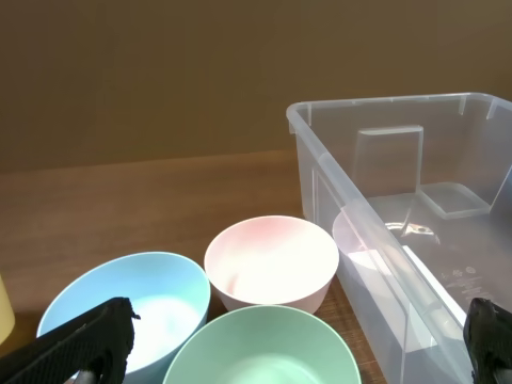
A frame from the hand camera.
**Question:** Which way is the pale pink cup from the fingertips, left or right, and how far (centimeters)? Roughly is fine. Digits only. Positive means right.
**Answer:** -3

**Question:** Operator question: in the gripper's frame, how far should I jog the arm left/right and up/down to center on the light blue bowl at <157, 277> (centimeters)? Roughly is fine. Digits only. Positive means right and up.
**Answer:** -13, -13

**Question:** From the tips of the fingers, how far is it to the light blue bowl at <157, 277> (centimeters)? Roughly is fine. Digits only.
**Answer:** 26

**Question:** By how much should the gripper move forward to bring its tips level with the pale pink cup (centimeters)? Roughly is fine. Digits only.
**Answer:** 22

